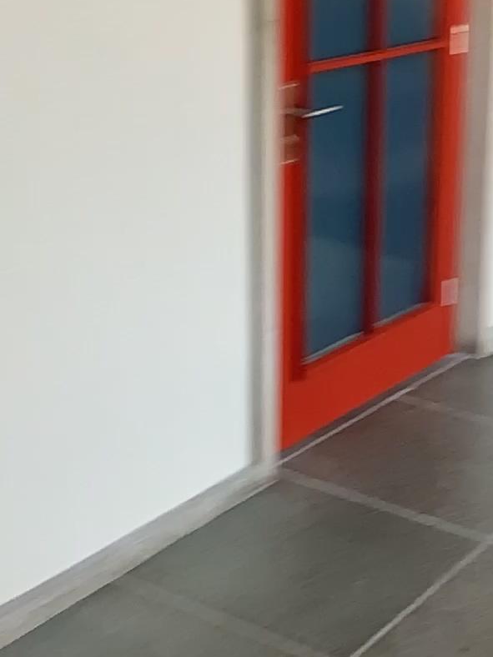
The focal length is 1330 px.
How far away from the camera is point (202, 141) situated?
3202mm

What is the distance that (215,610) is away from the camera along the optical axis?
3.04 m

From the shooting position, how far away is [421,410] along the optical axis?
4.12 meters

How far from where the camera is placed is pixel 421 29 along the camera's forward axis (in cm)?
428

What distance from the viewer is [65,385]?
117 inches

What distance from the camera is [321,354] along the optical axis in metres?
3.96

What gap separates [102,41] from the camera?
9.35 ft

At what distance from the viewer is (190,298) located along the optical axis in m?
3.28

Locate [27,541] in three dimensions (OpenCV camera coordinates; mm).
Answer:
(-477, 464, 2987)

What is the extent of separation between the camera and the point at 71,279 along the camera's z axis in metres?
2.93
